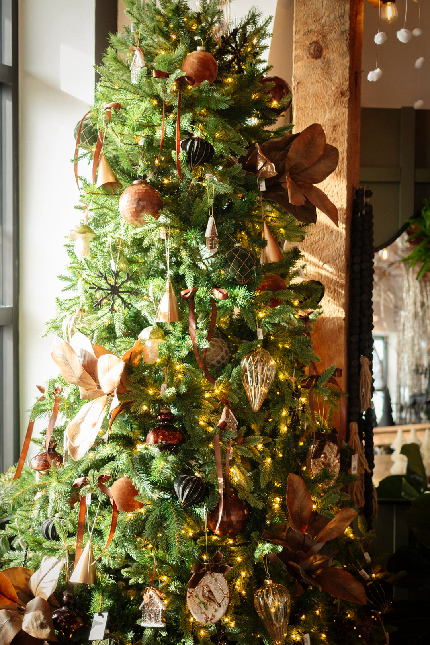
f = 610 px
longest dimension the brown glass ball ornament at (67, 616)
a. 0.11 metres
b. 0.07 metres
c. 0.23 metres
d. 0.16 metres

a

From the image, estimate how long the ribbon bow at (178, 116) really is.
a. 0.49 metres
b. 0.23 metres

b

Please report the distance between the lens and the ribbon bow at (178, 116).
a. 1.34 metres
b. 0.62 metres
c. 0.92 metres

a

Need the gold cone ornament at (257, 376)'s length.
a. 0.29 metres
b. 0.61 metres
c. 1.25 metres
d. 0.14 metres

d

